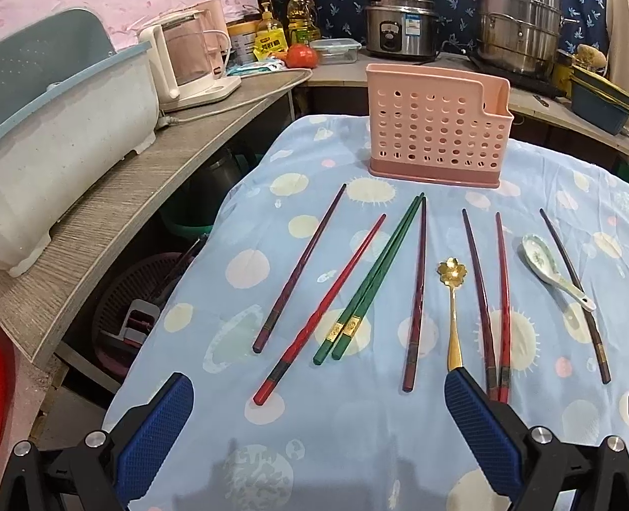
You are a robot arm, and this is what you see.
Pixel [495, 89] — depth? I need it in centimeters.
31.6 cm.
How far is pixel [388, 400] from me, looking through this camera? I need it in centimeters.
I'd estimate 19.9 cm.
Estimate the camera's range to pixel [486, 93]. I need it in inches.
Depth: 12.8 in.
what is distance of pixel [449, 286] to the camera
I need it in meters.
Its depth is about 0.264 m.
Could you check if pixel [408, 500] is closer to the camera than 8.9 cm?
no
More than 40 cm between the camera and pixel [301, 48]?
yes
